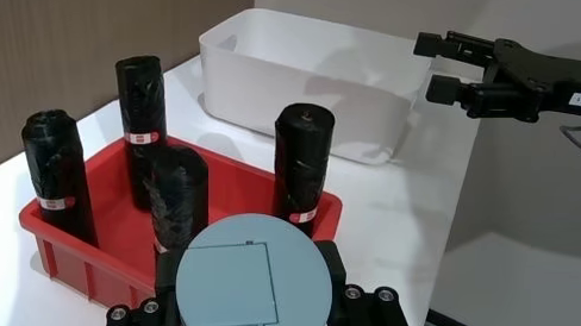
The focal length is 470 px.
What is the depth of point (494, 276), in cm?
96.8
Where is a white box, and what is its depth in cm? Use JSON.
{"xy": [255, 64], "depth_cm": 60.2}
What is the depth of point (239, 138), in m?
0.66
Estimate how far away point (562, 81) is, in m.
0.31
